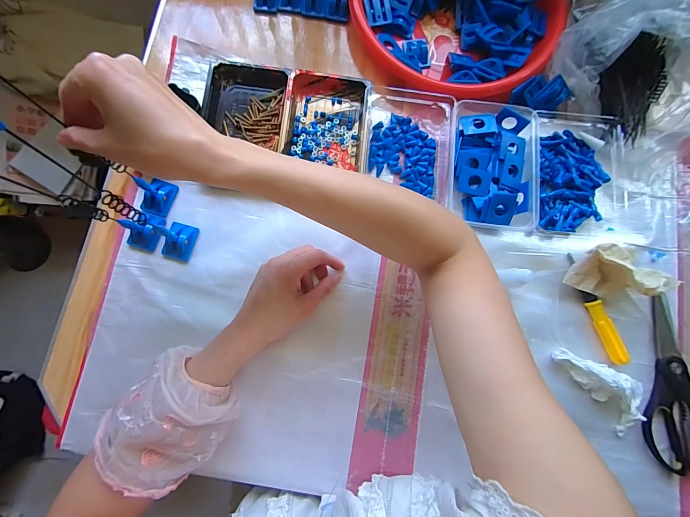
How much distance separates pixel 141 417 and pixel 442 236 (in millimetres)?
326

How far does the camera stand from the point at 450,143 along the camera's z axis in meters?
0.406

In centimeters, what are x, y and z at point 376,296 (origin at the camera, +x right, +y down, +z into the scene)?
(4.0, 4.9, 40.1)

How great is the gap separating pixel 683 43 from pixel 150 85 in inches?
25.36

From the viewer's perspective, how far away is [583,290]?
0.404 metres

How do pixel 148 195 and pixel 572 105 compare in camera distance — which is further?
pixel 572 105

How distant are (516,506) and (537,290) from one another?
11.47 inches

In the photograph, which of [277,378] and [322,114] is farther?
[322,114]

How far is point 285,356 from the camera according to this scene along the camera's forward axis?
38.2 centimetres

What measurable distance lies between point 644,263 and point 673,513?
30.9 cm

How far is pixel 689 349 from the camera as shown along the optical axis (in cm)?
42.0

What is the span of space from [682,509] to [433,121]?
589 mm

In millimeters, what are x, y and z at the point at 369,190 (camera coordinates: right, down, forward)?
(21, -59, 270)

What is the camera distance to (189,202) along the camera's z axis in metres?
0.406

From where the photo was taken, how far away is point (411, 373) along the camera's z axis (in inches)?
15.26

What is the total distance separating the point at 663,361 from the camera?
407 millimetres

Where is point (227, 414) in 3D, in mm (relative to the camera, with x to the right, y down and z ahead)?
(-124, 165, 331)

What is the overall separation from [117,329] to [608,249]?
621mm

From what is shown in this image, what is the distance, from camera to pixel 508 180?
1.369 ft

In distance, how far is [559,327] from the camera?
1.339ft
